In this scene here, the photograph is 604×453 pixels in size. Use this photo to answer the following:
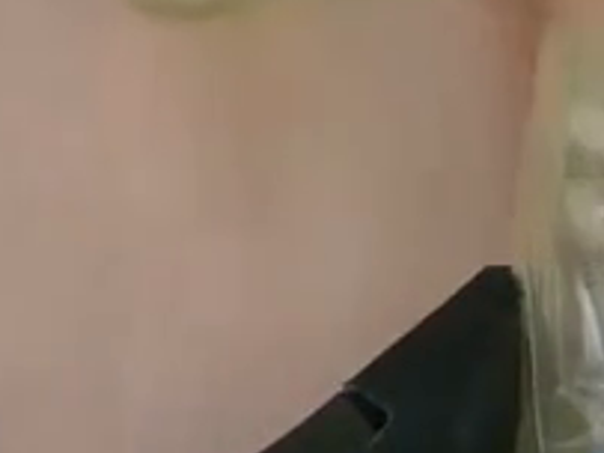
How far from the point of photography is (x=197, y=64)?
13.2 centimetres

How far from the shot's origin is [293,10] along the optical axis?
134 millimetres

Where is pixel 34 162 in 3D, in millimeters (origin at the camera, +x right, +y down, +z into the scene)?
(-31, -8, 128)

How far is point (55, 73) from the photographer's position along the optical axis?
0.438 feet

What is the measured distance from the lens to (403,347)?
0.277 feet

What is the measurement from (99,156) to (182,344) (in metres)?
0.027

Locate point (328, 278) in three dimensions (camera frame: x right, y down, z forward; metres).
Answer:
(0.004, 0.006, 0.116)

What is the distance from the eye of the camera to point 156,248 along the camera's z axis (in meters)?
0.121

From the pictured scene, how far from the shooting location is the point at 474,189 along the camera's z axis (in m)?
0.119

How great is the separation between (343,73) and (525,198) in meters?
0.034

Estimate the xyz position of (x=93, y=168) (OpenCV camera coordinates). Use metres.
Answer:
(-0.024, -0.007, 0.126)

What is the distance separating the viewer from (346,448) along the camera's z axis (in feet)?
0.223

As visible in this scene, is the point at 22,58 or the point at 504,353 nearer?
the point at 504,353

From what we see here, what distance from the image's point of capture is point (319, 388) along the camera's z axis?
0.363ft

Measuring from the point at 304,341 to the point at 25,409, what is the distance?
29 mm

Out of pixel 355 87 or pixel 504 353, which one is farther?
pixel 355 87

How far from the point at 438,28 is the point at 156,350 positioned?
55 mm

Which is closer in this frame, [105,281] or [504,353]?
[504,353]

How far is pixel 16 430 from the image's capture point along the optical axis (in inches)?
4.45

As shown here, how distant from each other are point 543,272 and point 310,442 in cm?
3.5
